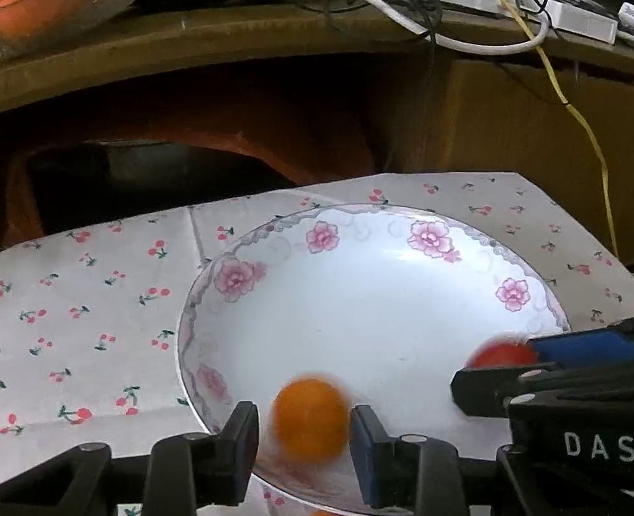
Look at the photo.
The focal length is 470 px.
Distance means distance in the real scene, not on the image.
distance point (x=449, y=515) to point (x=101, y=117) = 385 millimeters
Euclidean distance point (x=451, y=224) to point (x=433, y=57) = 181 millimeters
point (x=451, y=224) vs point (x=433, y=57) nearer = point (x=451, y=224)
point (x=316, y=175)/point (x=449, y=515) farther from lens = point (x=316, y=175)
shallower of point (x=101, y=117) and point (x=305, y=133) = point (x=101, y=117)
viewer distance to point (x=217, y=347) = 209 millimeters
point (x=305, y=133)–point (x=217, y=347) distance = 271 millimeters
